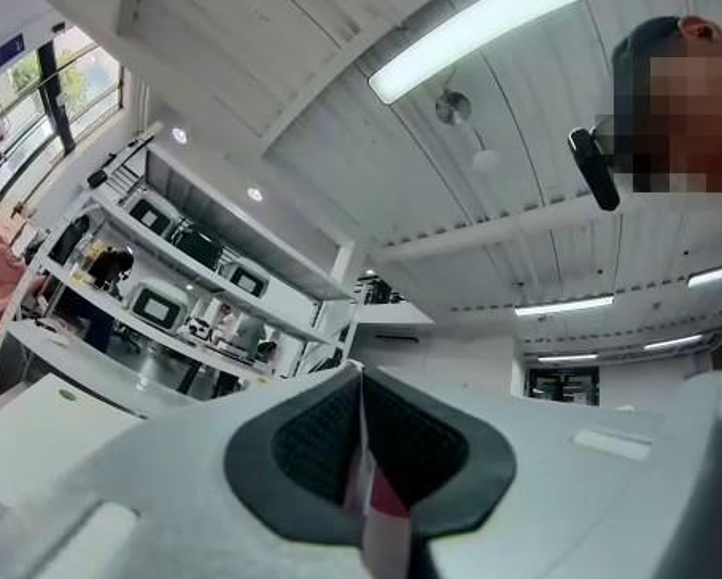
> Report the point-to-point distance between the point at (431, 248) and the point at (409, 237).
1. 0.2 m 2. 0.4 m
2
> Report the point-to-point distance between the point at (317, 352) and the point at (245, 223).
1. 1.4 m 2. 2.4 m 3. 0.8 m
1
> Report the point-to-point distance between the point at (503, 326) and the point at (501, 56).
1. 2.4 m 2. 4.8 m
2
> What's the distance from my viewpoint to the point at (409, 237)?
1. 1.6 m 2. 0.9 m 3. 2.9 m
3
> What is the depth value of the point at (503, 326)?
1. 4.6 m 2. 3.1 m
1
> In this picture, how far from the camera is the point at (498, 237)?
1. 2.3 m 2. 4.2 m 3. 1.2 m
1
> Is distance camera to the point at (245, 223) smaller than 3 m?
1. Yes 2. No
1
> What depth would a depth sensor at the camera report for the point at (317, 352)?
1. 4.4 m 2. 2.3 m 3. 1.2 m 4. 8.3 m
2
